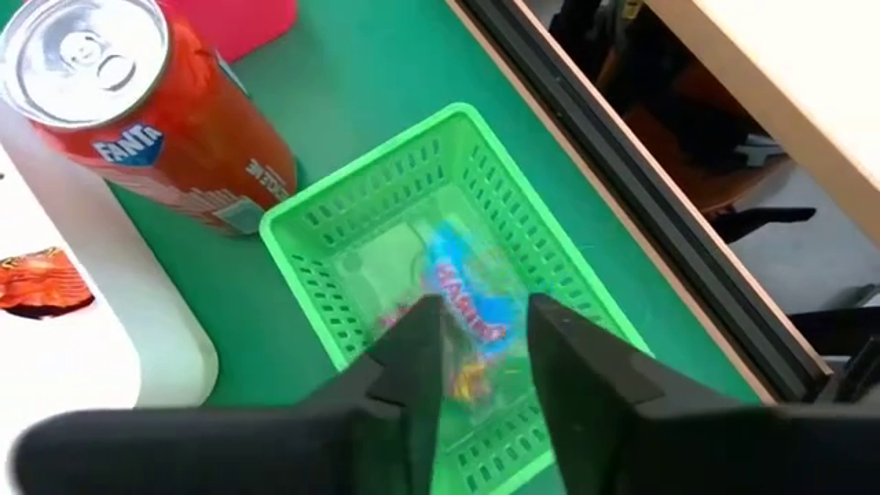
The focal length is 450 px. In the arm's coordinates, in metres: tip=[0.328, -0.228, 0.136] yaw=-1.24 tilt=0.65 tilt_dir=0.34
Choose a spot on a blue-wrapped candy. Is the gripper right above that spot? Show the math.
Blue-wrapped candy: pixel (461, 297)
Going straight down, the gripper lands at: (459, 353)
Error right in the picture ≈ 0.001 m
Error up in the picture ≈ 0.028 m
Picture right, in the arm's axes = (cos(yaw), sin(yaw)) = (cos(-1.24), sin(-1.24)) = (0.325, -0.946)
Picture up, in the arm's axes = (-sin(yaw), cos(yaw)) = (0.946, 0.325)
Move = error right · picture right + error up · picture up = 0.001 · (0.325, -0.946) + 0.028 · (0.946, 0.325) = (0.027, 0.008) m
New position = tip + move = (0.328, -0.228) + (0.027, 0.008) = (0.355, -0.220) m
Distance to move = √(0.027² + 0.008²) = 0.028 m
Lined up (within 0.02 m)? 0.028 ≥ 0.02, so no
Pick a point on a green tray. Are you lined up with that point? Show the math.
Green tray: pixel (316, 219)
Going straight down, the gripper lands at: (459, 353)
Error right in the picture ≈ -0.069 m
Error up in the picture ≈ 0.061 m
Picture right, in the arm's axes = (cos(yaw), sin(yaw)) = (cos(-1.24), sin(-1.24)) = (0.325, -0.946)
Picture up, in the arm's axes = (-sin(yaw), cos(yaw)) = (0.946, 0.325)
Move = error right · picture right + error up · picture up = -0.069 · (0.325, -0.946) + 0.061 · (0.946, 0.325) = (0.035, 0.085) m
New position = tip + move = (0.328, -0.228) + (0.035, 0.085) = (0.363, -0.143) m
Distance to move = √(0.035² + 0.085²) = 0.092 m
Lined up (within 0.02 m)? 0.092 ≥ 0.02, so no
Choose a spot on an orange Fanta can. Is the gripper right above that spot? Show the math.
Orange Fanta can: pixel (124, 95)
Going straight down, the gripper lands at: (459, 353)
Error right in the picture ≈ -0.110 m
Error up in the picture ≈ 0.072 m
Picture right, in the arm's axes = (cos(yaw), sin(yaw)) = (cos(-1.24), sin(-1.24)) = (0.325, -0.946)
Picture up, in the arm's axes = (-sin(yaw), cos(yaw)) = (0.946, 0.325)
Move = error right · picture right + error up · picture up = -0.110 · (0.325, -0.946) + 0.072 · (0.946, 0.325) = (0.032, 0.127) m
New position = tip + move = (0.328, -0.228) + (0.032, 0.127) = (0.360, -0.101) m
Distance to move = √(0.032² + 0.127²) = 0.131 m
Lined up (within 0.02 m)? 0.131 ≥ 0.02, so no
